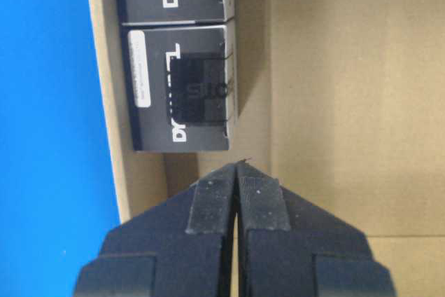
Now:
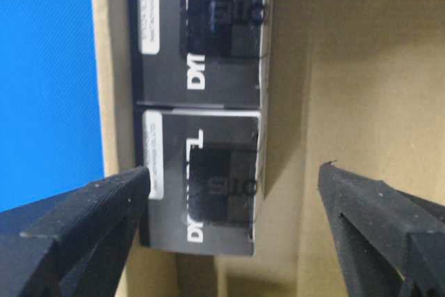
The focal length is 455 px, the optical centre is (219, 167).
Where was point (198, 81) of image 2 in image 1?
[172, 1]
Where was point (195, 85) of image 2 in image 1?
[170, 4]
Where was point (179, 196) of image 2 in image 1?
[163, 103]
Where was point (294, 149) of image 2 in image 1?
[261, 70]
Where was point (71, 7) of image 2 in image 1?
out of view
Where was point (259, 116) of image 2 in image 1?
[224, 28]
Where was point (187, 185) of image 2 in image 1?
[170, 93]
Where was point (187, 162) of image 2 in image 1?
[168, 72]
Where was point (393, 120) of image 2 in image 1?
[342, 38]
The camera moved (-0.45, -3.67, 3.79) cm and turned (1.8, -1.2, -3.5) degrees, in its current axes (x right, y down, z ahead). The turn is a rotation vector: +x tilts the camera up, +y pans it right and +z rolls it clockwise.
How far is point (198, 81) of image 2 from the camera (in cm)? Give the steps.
Match in image 1: (172, 1)
Lens distortion: small
With the camera's turn undone = (172, 1) rotated by (-1.8, 1.2, 3.5) degrees = (192, 15)
Parallax in y = 15 - 81 = -66 px
Pixels from centre = 15 - 167 = -152 px
Depth = (focal length · move down - pixels from centre · move ahead) / parallax = (455 · (-3.67) - (-152) · 3.79) / (-66) = (-1669.85 - (-576.08)) / (-66) = -1093.77 / (-66) = 16.6 cm
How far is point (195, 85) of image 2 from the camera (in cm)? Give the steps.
Match in image 1: (170, 4)
Lens distortion: small
With the camera's turn undone = (170, 4) rotated by (-1.8, 1.2, 3.5) degrees = (190, 18)
Parallax in y = 18 - 85 = -67 px
Pixels from centre = 18 - 167 = -149 px
Depth = (focal length · move down - pixels from centre · move ahead) / parallax = (455 · (-3.67) - (-149) · 3.79) / (-67) = (-1669.85 - (-564.71)) / (-67) = -1105.14 / (-67) = 16.5 cm
